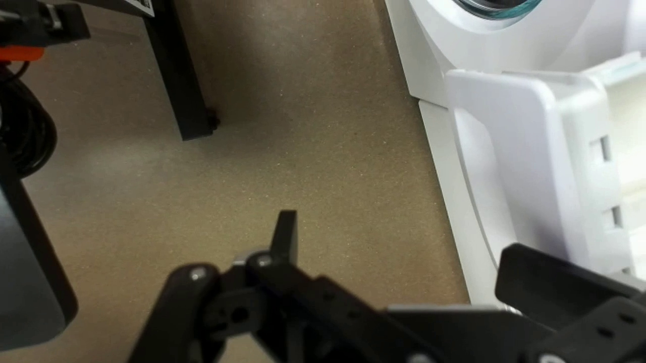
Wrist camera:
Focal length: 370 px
Q: For the spot at pixel [261, 129] and the spot at pixel [8, 189], whose distance to the camera is larger?
A: The spot at pixel [261, 129]
Q: How far does the camera sit from the spot at pixel [496, 314]? Measure in inches. Roughly is fine.
A: 4 inches
Q: The spot at pixel [352, 119] or the spot at pixel [560, 293], farther from camera?
A: The spot at pixel [352, 119]
Q: Less than 50 inches from the camera: is that where the spot at pixel [146, 40] is? (yes/no)
A: Yes
Q: From this vantage point, how far off is the spot at pixel [393, 93]? Measure in inches. Roughly is fine.
A: 35 inches
